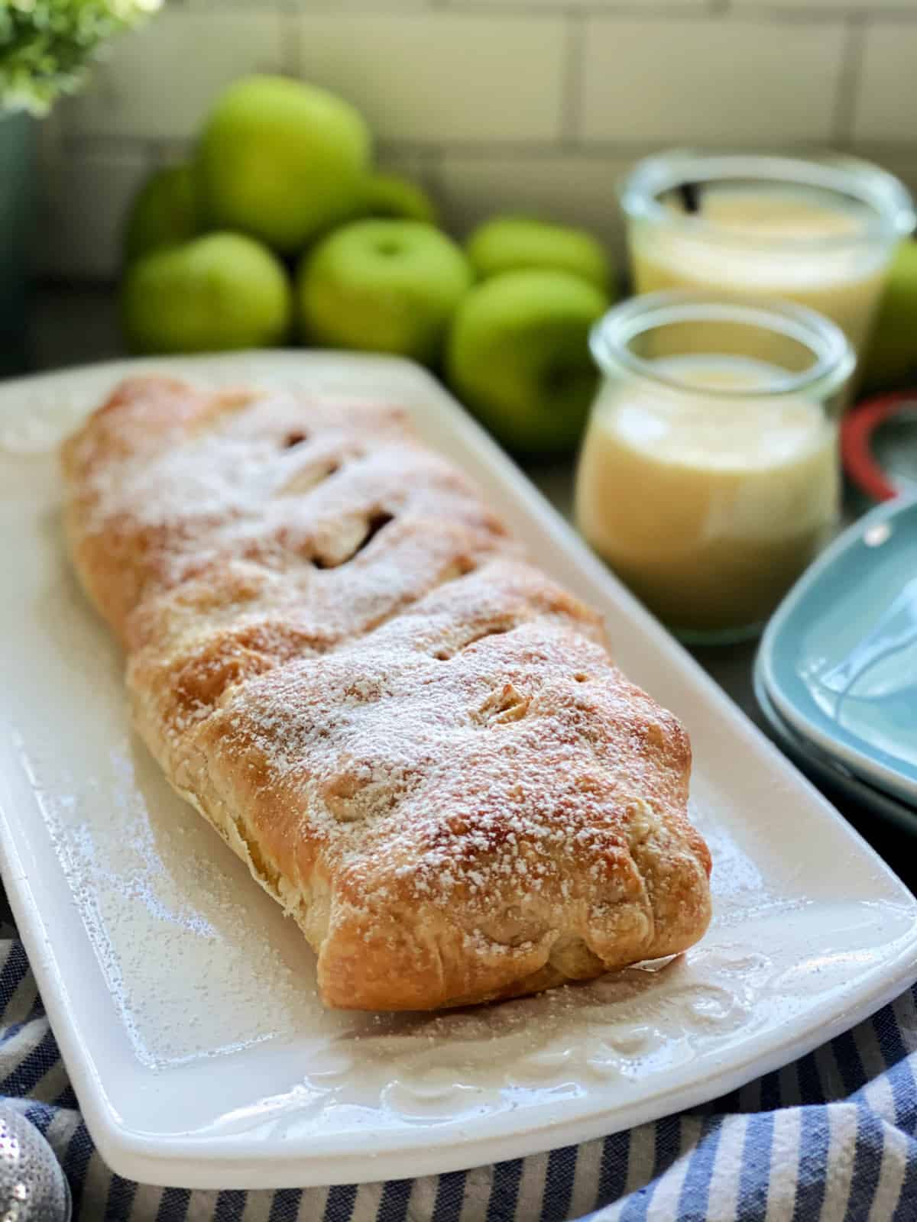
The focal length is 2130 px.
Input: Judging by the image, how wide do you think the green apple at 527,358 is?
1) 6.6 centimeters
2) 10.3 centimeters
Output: 1
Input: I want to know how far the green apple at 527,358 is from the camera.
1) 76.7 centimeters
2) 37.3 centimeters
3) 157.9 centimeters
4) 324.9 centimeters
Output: 1
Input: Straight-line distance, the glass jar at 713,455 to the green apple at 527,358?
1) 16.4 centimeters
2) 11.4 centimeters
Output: 2
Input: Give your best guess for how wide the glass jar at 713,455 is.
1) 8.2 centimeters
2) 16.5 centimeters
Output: 1
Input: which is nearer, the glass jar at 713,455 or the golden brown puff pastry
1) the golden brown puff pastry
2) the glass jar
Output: 1
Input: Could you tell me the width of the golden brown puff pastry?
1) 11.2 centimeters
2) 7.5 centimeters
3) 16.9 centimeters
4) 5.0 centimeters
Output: 1
